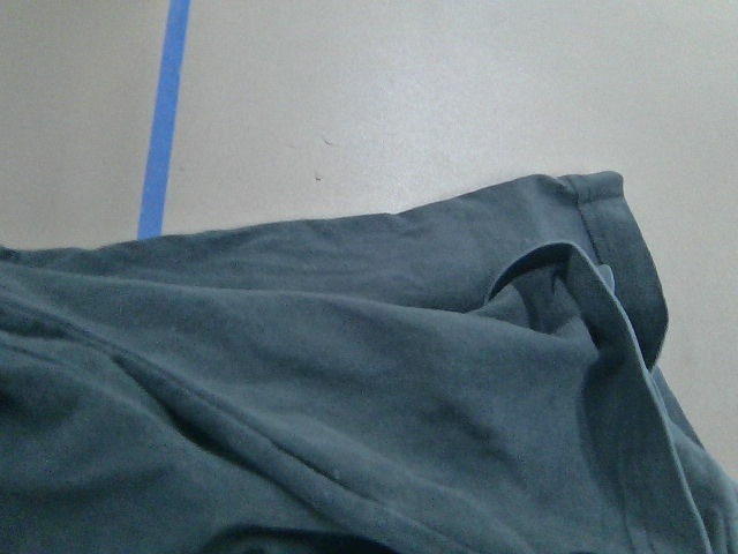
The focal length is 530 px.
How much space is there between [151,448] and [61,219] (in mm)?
109

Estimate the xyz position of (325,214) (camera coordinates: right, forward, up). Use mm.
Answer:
(-21, 256, 29)

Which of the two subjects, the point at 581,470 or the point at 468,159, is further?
the point at 468,159

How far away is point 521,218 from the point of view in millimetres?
271

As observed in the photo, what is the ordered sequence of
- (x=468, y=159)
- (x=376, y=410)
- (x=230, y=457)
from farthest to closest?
(x=468, y=159) > (x=376, y=410) > (x=230, y=457)

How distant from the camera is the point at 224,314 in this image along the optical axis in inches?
8.62

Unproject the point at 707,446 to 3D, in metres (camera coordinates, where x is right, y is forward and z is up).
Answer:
(0.160, 0.252, -0.081)

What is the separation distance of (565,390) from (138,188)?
21.2cm

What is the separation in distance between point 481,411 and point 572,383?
4.4 cm

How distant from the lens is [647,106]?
0.319 metres

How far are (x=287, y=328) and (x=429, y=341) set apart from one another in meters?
0.061

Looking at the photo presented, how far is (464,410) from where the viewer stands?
0.745 feet

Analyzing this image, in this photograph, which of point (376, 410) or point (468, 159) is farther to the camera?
point (468, 159)

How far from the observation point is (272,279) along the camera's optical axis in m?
0.239

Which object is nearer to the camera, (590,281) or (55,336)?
(55,336)

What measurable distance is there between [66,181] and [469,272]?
7.41 inches

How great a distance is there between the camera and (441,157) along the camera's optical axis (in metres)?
0.279

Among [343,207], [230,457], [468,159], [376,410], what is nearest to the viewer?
[230,457]

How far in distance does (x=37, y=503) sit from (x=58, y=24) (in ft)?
0.723

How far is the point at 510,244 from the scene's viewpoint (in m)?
0.265

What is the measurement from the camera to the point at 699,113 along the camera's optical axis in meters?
0.326

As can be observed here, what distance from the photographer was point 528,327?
0.244 meters

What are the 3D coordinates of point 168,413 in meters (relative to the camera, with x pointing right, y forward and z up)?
(-0.076, 0.202, -0.053)
